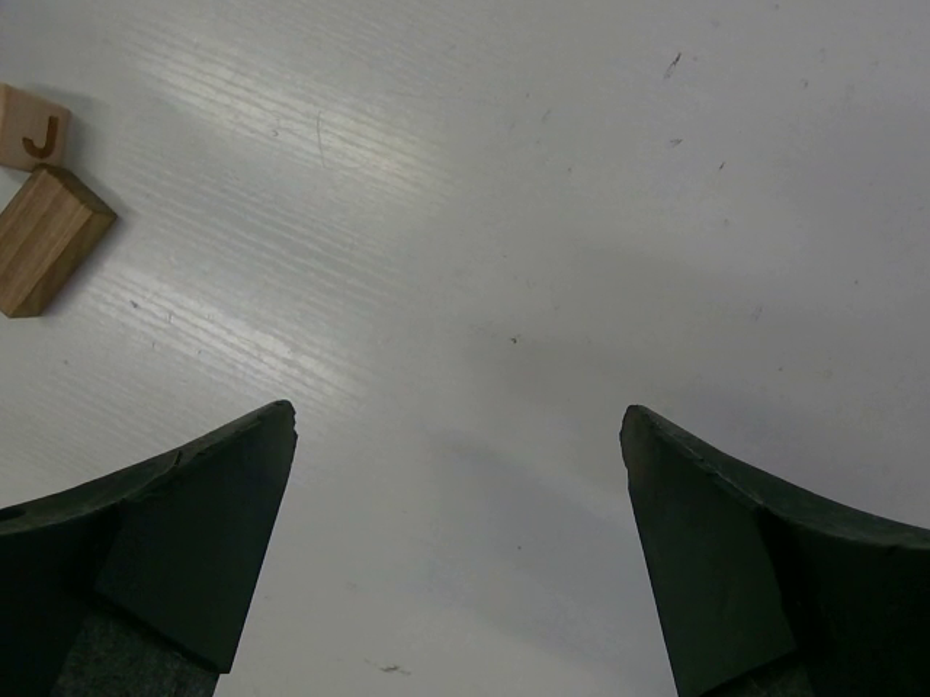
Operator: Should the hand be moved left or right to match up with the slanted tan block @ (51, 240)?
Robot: Left.
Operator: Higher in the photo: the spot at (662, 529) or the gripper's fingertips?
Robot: The gripper's fingertips.
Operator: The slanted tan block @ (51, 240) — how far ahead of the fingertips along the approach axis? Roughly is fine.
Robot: 10 cm.
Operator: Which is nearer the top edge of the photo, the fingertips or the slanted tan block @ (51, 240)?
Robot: The slanted tan block @ (51, 240).
